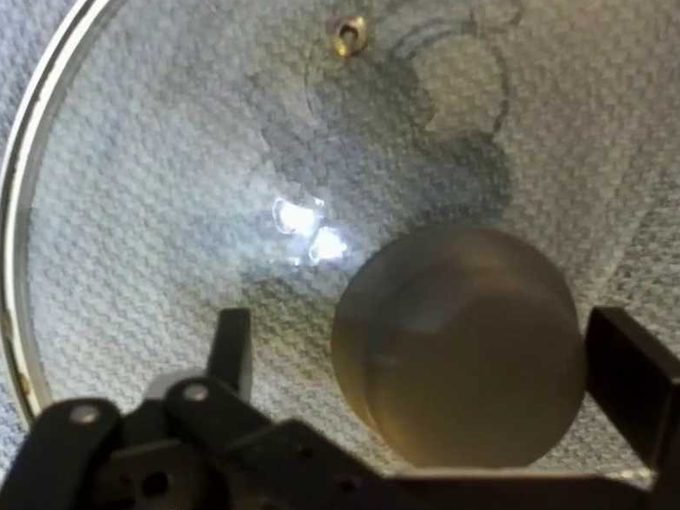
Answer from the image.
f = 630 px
Guess how far the point at (x=267, y=184) is from the lens. Round it. Tell me briefly.
Measured from the camera, the point at (x=267, y=184) is 18 centimeters away.
What distance is the point at (x=527, y=160) from the camera at? Round it. Tell me briefly.
The point at (x=527, y=160) lies at roughly 19 centimeters from the camera.
Tell me the distance from the viewpoint to the point at (x=559, y=211). Round it. Tell me briefly.
Along the camera's viewing axis, the point at (x=559, y=211) is 19 centimeters out.
